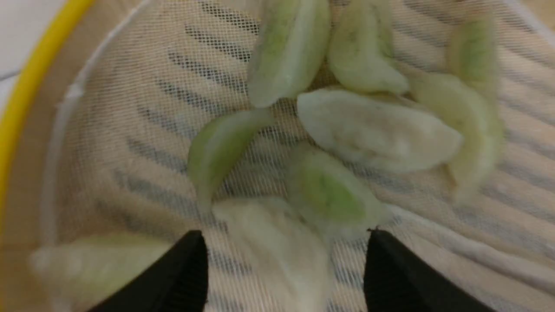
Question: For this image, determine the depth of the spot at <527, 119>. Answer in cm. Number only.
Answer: 17.0

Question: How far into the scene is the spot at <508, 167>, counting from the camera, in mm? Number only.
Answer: 165

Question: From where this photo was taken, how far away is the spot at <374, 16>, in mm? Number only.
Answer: 161

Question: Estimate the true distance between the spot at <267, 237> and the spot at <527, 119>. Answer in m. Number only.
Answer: 0.122

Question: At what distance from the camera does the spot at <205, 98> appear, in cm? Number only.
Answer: 15.3

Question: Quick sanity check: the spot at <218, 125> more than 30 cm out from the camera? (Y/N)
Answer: N

